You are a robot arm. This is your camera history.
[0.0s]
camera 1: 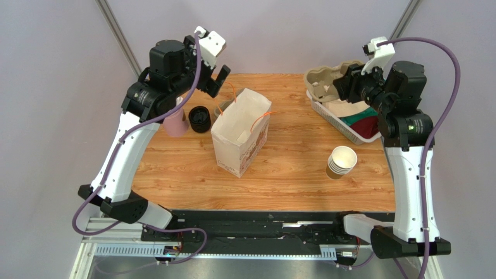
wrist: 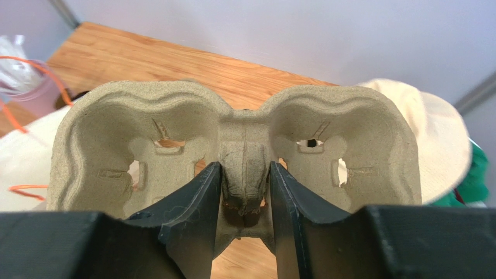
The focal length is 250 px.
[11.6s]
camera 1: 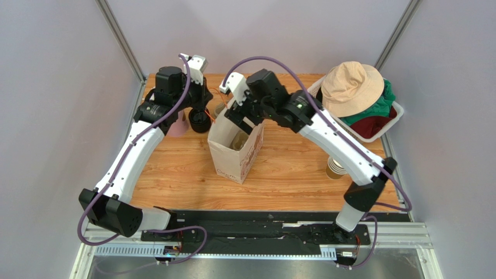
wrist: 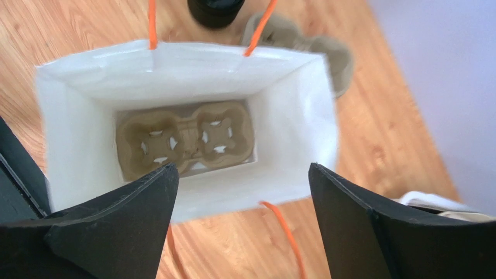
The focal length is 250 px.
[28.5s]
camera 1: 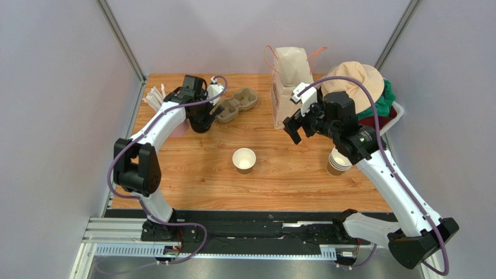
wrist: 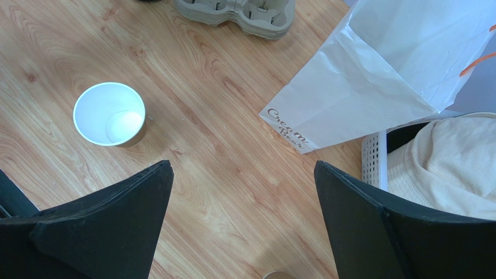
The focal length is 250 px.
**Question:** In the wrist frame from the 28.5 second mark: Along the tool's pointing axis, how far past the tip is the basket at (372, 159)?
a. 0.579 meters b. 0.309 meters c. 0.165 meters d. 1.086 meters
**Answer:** c.

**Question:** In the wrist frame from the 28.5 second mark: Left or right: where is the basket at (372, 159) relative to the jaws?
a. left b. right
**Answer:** b.

